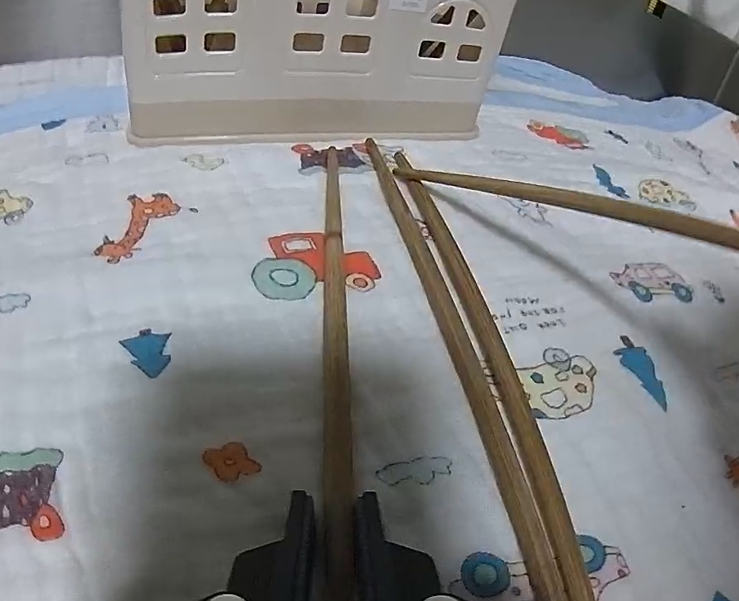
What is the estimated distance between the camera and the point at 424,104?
0.256 metres

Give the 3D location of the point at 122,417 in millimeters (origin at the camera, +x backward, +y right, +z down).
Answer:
(-129, -70, 31)

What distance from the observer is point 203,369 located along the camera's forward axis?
145 millimetres

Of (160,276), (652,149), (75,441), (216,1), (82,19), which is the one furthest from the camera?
(652,149)

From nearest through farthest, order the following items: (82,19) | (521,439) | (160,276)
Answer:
(521,439) → (160,276) → (82,19)

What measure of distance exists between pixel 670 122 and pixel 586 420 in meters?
0.411

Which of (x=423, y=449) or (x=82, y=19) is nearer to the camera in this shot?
(x=423, y=449)

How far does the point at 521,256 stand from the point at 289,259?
0.096 meters

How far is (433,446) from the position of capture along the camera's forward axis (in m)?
0.142

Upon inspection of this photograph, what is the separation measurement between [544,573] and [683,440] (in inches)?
3.36

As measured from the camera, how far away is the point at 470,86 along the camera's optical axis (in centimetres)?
25.8

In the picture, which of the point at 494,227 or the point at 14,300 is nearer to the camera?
the point at 14,300

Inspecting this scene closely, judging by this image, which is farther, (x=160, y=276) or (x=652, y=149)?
(x=652, y=149)

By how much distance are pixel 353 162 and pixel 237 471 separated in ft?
0.525

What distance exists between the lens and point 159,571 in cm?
10.3

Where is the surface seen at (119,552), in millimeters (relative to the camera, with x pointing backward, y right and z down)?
(-104, -62, 60)

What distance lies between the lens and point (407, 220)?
20.7 cm

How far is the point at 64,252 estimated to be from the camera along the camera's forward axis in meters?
0.170

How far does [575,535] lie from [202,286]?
5.63 inches

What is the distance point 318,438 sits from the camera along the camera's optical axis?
137 mm

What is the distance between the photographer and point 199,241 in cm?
18.5

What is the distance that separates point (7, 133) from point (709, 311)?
1.277ft

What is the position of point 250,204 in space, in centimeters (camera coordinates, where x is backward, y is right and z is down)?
(-20.4, -4.8, -4.0)
